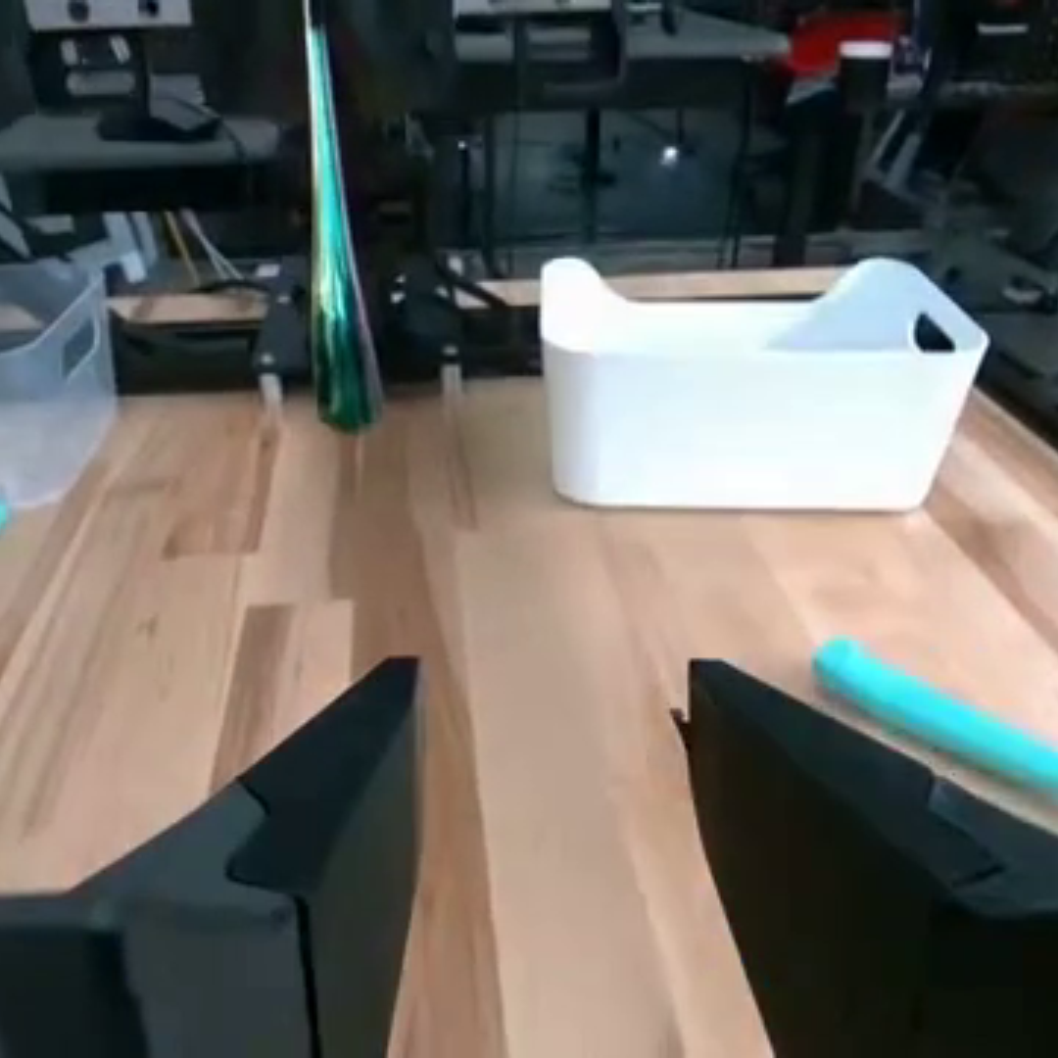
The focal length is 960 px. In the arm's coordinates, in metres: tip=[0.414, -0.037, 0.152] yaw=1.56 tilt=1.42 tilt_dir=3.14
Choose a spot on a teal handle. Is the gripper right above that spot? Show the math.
Teal handle: at (880, 689)
Where the gripper would land: below the picture
Gap right in the picture ≈ 0.126 m
Gap up in the picture ≈ 0.173 m
Picture right, in the arm's axes = (cos(yaw), sin(yaw)) = (cos(1.56), sin(1.56)) = (0.011, 1.000)
Picture up, in the arm's axes = (-sin(yaw), cos(yaw)) = (-1.000, 0.011)
Move = gap right * picture right + gap up * picture up = 0.126 * (0.011, 1.000) + 0.173 * (-1.000, 0.011) = (-0.172, 0.128) m
Goal = tip + move = (0.414, -0.037) + (-0.172, 0.128) = (0.242, 0.091) m
Length of the move = sqrt((-0.172)^2 + 0.128^2) = 0.214 m
Lined up (within 0.02 m)? 0.214 >= 0.02, so no
